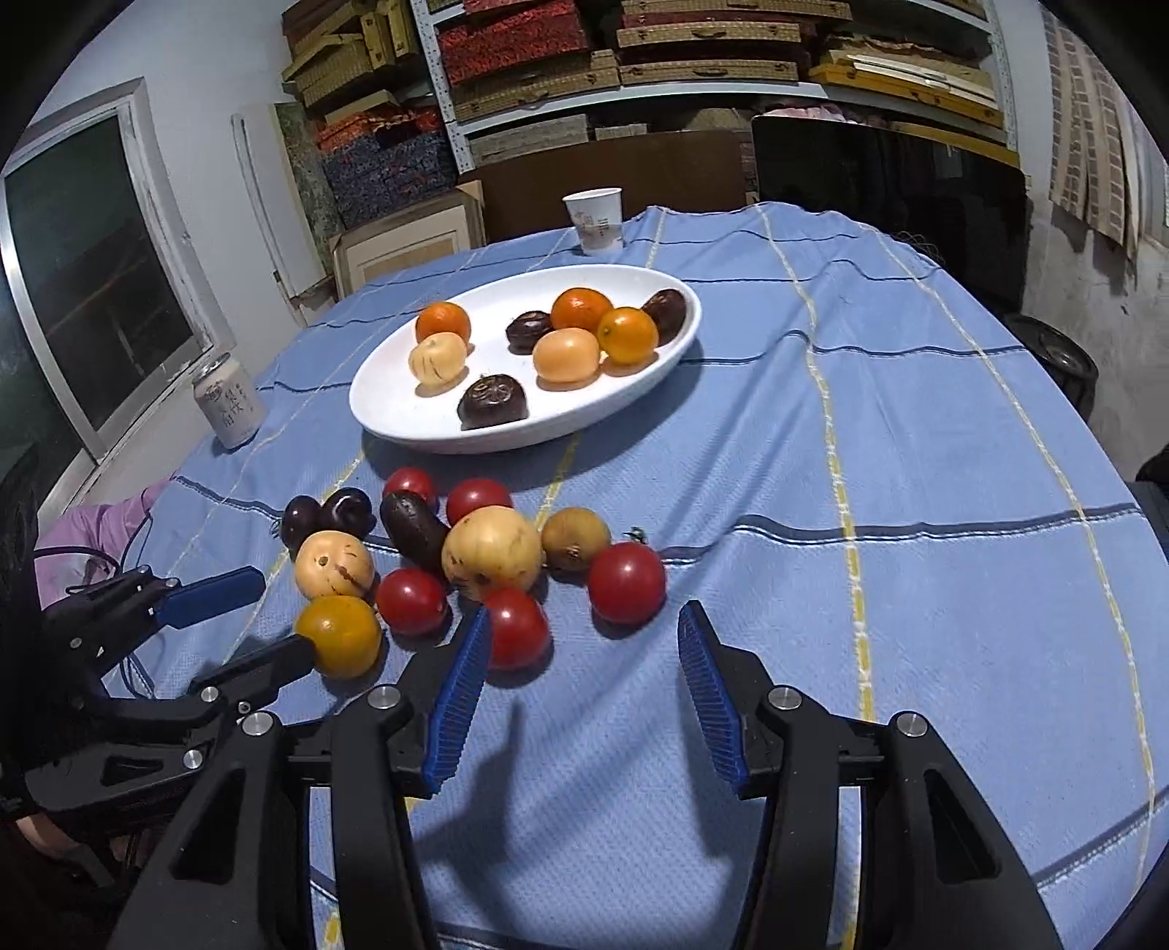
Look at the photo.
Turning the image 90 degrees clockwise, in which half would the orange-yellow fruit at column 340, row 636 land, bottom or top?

top

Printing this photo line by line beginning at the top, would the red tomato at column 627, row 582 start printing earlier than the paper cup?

no

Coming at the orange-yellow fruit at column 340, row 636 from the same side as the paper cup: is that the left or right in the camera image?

right

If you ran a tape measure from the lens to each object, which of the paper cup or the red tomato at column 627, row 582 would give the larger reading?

the paper cup

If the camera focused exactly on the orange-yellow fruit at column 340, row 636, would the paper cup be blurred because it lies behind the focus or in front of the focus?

behind the focus

